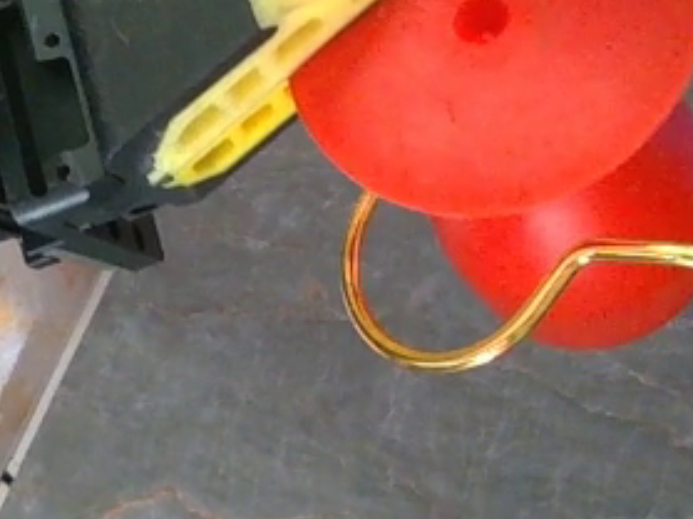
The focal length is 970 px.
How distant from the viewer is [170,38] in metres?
0.165

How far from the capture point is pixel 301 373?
577mm

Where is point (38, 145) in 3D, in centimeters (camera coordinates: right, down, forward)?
(-5.8, -2.1, 17.6)

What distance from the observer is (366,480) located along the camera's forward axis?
0.536 metres

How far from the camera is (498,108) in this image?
17.1 cm

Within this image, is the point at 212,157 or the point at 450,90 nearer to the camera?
the point at 450,90

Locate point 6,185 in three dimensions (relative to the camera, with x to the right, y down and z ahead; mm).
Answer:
(-62, -14, 171)

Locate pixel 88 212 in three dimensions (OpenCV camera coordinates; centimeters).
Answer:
(-4.8, -0.9, 17.8)

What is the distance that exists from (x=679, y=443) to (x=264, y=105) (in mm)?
328

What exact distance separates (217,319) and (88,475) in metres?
0.145

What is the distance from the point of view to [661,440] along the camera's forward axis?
459mm

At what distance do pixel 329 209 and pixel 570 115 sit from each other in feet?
1.435

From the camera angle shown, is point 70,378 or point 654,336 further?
point 70,378

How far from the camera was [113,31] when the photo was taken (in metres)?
0.166

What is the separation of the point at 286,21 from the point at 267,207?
464mm

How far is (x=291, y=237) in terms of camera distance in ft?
2.003

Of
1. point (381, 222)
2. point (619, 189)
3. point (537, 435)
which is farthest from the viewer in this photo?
point (381, 222)

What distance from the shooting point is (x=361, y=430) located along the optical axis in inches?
21.48

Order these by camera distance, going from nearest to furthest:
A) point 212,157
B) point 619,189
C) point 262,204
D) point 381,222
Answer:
point 212,157 → point 619,189 → point 381,222 → point 262,204

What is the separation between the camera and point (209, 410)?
0.609 m

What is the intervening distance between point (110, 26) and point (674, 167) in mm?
148

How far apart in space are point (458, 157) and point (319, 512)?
0.408 m
